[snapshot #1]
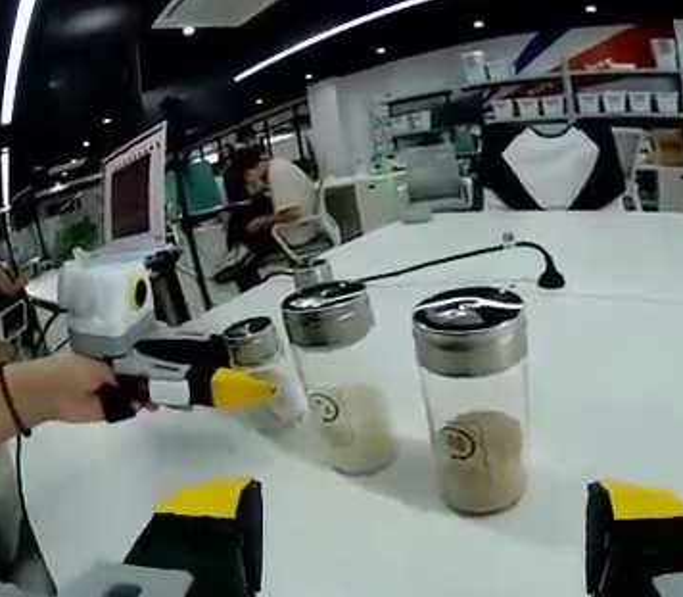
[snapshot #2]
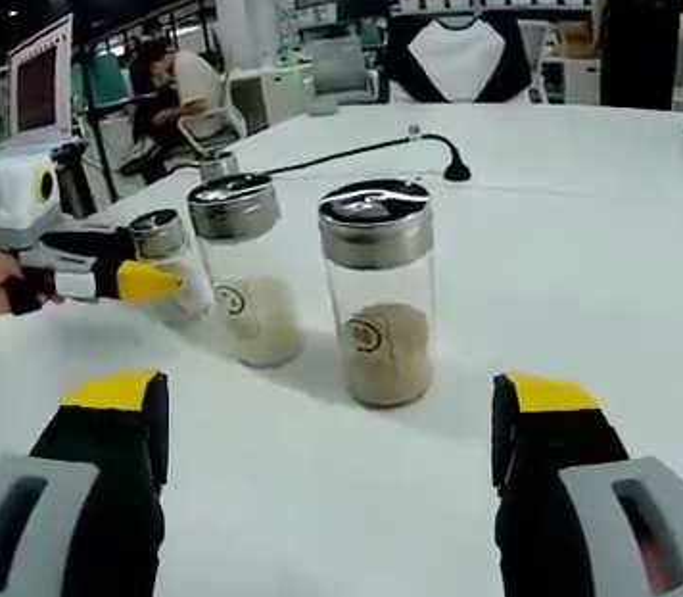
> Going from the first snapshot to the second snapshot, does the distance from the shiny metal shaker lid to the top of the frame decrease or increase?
decrease
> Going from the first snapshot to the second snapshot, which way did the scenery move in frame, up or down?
up
